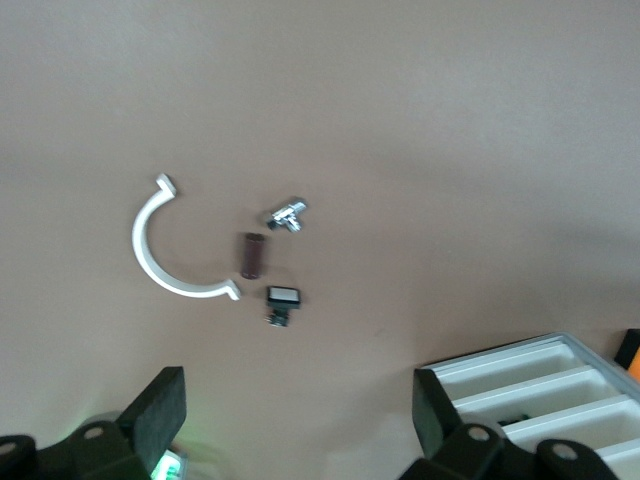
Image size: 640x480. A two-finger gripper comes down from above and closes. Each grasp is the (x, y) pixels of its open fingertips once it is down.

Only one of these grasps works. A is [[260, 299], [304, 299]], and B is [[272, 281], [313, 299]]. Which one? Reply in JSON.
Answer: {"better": "A", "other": "slips"}

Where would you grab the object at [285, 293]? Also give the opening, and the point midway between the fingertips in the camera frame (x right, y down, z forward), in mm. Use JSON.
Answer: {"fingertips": [[258, 293], [301, 307]], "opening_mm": 72, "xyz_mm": [-66, 86, 595]}

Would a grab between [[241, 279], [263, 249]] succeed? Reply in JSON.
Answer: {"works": false, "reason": "finger_hits_object"}

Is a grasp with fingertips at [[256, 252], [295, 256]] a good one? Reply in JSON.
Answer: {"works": false, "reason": "finger_hits_object"}

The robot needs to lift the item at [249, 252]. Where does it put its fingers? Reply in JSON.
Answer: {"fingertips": [[237, 252], [269, 257]]}

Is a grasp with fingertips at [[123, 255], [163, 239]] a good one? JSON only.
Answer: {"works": true}

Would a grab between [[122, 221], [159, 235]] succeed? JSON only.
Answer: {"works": true}

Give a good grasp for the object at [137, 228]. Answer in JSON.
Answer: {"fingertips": [[131, 248], [158, 252]]}

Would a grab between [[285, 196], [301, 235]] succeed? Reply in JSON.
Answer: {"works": true}

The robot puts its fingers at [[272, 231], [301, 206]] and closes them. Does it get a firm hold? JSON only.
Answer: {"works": false, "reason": "finger_hits_object"}

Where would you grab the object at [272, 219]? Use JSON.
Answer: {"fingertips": [[278, 200], [300, 235]]}

